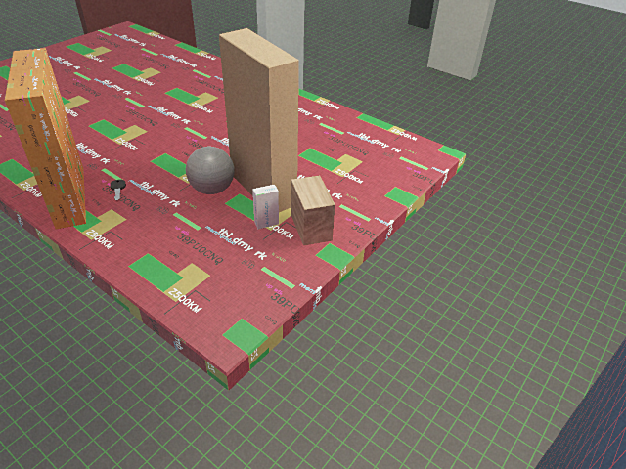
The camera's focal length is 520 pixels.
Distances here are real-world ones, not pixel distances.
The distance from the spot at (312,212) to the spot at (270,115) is 124 mm.
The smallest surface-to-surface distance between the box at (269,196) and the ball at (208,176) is 64 mm.
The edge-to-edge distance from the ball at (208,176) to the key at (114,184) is 95 mm.
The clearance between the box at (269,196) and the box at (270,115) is 6 mm.
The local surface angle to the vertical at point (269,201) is 0 deg.
